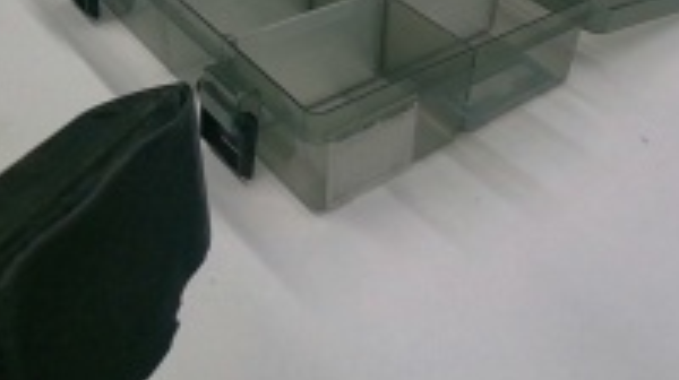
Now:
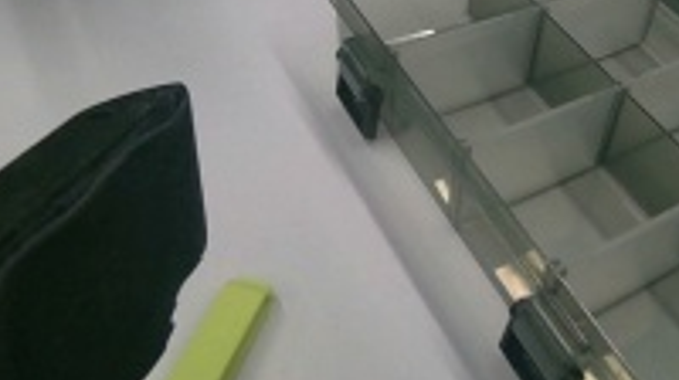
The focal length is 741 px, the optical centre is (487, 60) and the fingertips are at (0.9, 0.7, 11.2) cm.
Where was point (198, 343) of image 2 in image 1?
out of view
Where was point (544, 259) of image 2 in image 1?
[220, 36]
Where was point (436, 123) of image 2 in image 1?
out of view
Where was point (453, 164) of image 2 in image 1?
[155, 3]
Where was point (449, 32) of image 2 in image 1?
out of view
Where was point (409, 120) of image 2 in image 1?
out of view
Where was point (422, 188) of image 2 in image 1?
[144, 50]
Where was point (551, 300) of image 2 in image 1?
[227, 67]
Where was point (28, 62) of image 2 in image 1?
out of view
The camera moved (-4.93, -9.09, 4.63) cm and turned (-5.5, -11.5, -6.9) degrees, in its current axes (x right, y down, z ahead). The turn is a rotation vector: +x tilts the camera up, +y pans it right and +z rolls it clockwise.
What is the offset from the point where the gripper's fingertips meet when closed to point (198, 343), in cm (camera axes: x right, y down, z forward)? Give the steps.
In image 1: out of view, so can't triangulate
Depth by eye ≈ 20.0 cm
Right of the camera = (x − centre x) × depth / focal length = (198 − 487) × 20.0 / 741 = -7.8 cm
Down from the camera = (y − centre y) × depth / focal length = (343 − 60) × 20.0 / 741 = 7.6 cm
From the fingertips = (right, down, depth) − fingertips = (-7.8, 7.6, 20.0) − (0.9, 0.7, 11.2) = (-8.7, 6.9, 8.8) cm
Is that point where the fingertips would close? no
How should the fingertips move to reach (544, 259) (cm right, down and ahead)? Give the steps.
In image 1: (220, 36)
Lens distortion: small
With the camera's turn undone = (220, 36) rotated by (5.5, 11.5, 6.9) degrees = (386, -55)
Shift in y = -55 − 259 = -314 px
Pixels from centre = -55 − 60 = -115 px
Depth = (focal length × move down − pixels from centre × move ahead) / shift = (741 × (-9.09) − (-115) × 4.63) / (-314) = (-6735.69 − (-532.45)) / (-314) = -6203.24 / (-314) = 19.8 cm
Right of the camera = (x − centre x) × depth / focal length = (544 − 487) × 19.8 / 741 = 1.5 cm
Down from the camera = (y − centre y) × depth / focal length = (259 − 60) × 19.8 / 741 = 5.3 cm
From the fingertips = (right, down, depth) − fingertips = (1.5, 5.3, 19.8) − (0.9, 0.7, 11.2) = (0.6, 4.6, 8.6) cm
Is that point where the fingertips would close? no
